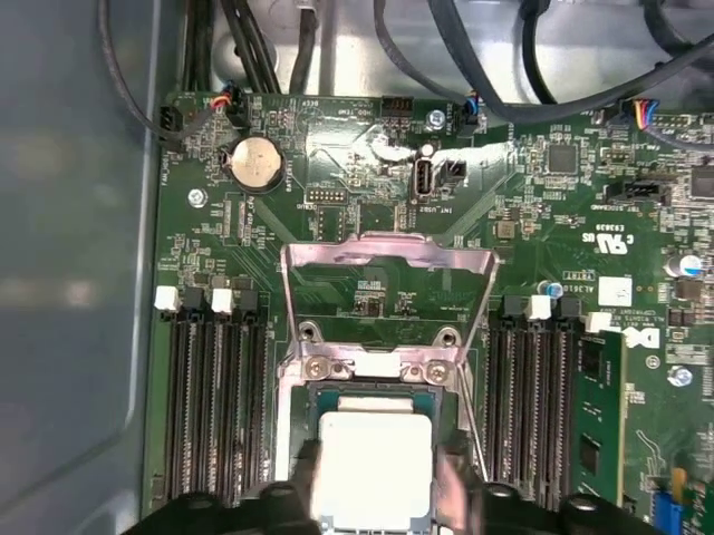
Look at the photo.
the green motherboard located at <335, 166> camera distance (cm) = 18.0
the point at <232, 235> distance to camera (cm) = 17.9
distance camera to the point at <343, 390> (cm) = 17.0
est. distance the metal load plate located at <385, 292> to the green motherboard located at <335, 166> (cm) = 5.5
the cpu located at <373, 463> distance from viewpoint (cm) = 16.3
